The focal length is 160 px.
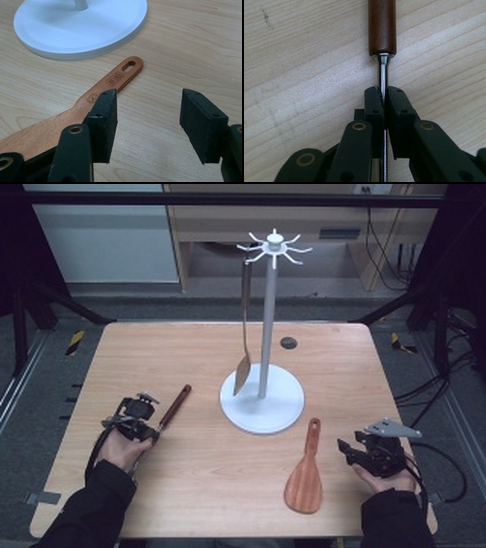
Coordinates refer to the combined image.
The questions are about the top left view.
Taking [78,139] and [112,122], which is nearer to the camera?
[78,139]

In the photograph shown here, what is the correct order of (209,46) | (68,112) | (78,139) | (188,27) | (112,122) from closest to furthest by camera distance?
(78,139), (112,122), (68,112), (209,46), (188,27)

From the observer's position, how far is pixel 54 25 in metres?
0.25

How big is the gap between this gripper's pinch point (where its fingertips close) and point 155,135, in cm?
6.0

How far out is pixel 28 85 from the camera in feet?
0.67

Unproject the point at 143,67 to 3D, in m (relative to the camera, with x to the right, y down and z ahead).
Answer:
(0.028, -0.029, 0.203)

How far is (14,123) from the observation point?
0.18 meters

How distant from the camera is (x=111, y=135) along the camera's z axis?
0.276 feet

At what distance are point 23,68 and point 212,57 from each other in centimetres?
24.3

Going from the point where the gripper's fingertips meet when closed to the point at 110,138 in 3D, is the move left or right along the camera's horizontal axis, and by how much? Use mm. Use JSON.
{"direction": "left", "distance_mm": 24}

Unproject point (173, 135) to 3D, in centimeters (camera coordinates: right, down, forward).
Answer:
(5.1, 4.3, 15.4)

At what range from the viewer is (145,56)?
8.38 inches

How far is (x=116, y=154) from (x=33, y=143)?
0.08 meters

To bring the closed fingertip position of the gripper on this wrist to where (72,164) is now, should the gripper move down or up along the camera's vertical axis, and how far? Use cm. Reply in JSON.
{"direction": "down", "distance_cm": 1.6}

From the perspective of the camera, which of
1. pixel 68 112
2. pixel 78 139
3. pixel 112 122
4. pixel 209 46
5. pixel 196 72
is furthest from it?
pixel 209 46

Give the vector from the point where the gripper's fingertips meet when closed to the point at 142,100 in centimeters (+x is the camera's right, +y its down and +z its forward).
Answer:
(0.5, 0.4, 6.7)

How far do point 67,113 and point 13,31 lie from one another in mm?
185

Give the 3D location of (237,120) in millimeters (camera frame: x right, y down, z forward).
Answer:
(118, 30, 155)

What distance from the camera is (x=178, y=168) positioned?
139 millimetres

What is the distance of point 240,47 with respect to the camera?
206 mm

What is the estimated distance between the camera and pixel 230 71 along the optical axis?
18.7cm

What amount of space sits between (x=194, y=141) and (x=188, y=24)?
0.703 feet

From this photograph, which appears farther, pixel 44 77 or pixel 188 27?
pixel 188 27

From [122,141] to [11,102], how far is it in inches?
5.30

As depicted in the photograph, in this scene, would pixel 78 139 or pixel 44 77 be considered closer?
pixel 78 139

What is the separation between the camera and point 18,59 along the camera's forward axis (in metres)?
0.23
